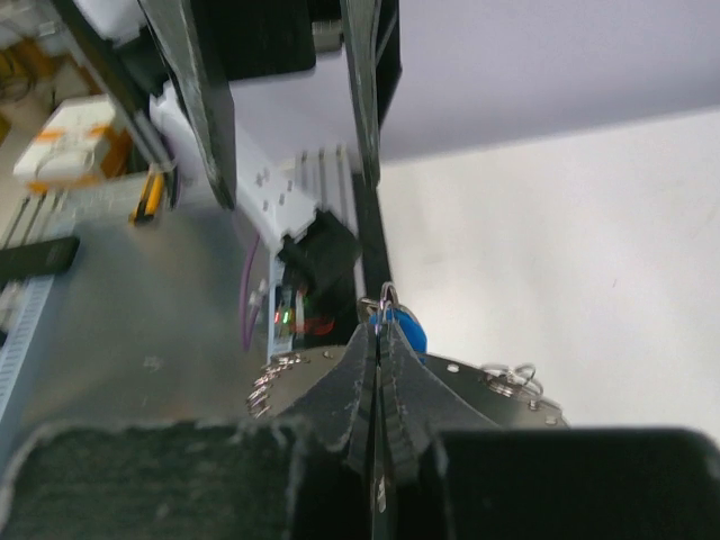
Need depth of the spot at <11, 135> from the camera. [inches] A rough figure will do. Return JSON. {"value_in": 103}
Give the depth of the spot at <354, 370> relative to the camera. [inches] A rough figure will do. Return JSON. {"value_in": 4}
i need the depth for the spot at <501, 264>
[inches] A rough figure will do. Return JSON. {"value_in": 25}
